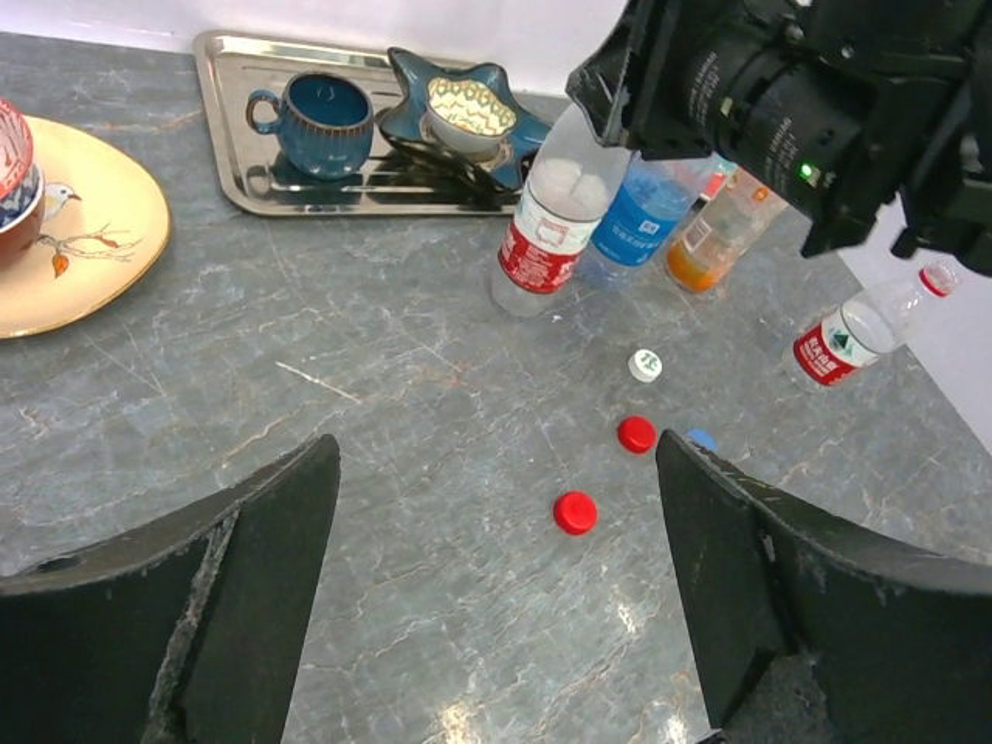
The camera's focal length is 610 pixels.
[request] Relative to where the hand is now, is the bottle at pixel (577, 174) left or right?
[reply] The bottle at pixel (577, 174)? right.
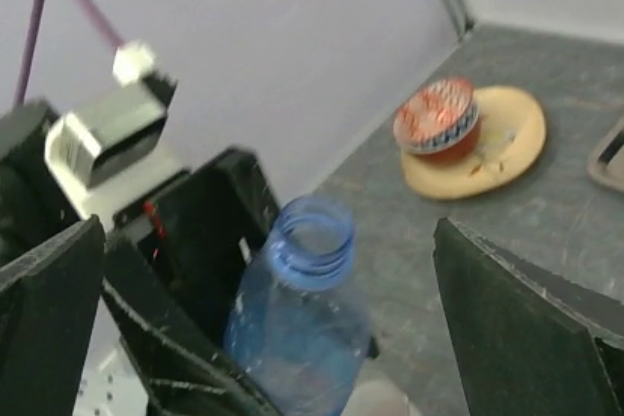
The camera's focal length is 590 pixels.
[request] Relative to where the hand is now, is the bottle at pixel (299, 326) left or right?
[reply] The bottle at pixel (299, 326)? right.
